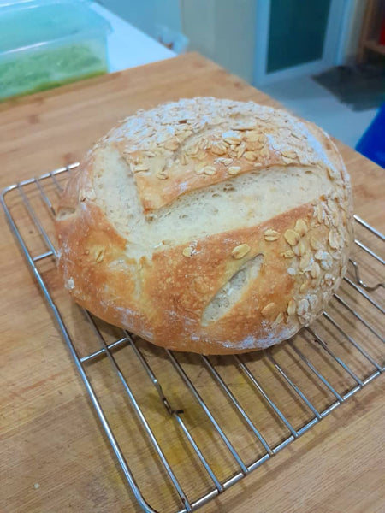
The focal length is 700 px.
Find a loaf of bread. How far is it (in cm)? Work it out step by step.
Pixel: (207, 227)
Edge pixels: (58, 239), (351, 211)
Size in the image = √((351 - 58)² + (239 - 211)²) = 294 px
Actual size ≈ 22.0 cm
Depth = focal length × actual size / size in the image = 700 × 22.0 / 294 = 52.4 cm
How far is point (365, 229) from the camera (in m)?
0.610
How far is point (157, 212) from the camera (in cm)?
51.9
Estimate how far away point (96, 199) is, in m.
0.535
